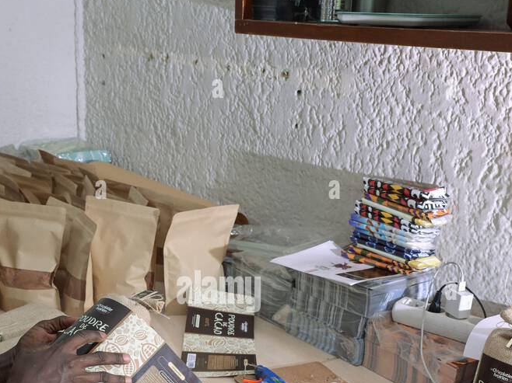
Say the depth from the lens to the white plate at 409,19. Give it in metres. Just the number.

1.47

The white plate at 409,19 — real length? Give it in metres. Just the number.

0.20

